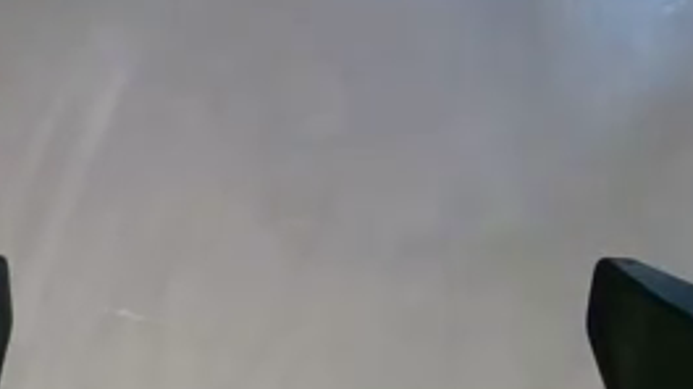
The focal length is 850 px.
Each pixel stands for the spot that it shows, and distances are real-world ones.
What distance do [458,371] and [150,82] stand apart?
15.9 centimetres

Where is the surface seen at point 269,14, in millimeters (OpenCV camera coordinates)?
(-35, -79, 373)

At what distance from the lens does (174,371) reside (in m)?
0.248

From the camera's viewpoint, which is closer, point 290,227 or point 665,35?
point 290,227

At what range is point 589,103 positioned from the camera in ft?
1.213

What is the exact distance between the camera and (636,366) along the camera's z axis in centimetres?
10.1

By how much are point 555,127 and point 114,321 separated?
19.4cm

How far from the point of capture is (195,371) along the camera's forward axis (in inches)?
9.82

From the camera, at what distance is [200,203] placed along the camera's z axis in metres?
0.293

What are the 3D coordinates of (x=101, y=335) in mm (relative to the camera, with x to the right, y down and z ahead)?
(-74, 43, 251)

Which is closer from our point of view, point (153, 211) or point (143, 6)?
point (153, 211)

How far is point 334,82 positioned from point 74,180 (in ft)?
0.381

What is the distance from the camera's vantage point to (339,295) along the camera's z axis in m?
0.279

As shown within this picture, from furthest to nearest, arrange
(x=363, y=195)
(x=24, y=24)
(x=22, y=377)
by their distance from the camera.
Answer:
(x=24, y=24)
(x=363, y=195)
(x=22, y=377)

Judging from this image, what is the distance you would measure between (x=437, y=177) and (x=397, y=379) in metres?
0.089

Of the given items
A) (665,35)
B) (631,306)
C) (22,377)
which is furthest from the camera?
(665,35)

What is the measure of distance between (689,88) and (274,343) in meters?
0.227

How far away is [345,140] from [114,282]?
0.108 meters

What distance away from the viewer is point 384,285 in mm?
285

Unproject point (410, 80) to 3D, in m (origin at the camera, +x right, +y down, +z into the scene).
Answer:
(0.025, -0.047, 0.359)

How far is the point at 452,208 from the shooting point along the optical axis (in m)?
0.314

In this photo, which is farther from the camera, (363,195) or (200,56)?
(200,56)

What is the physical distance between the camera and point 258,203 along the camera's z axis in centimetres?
29.8
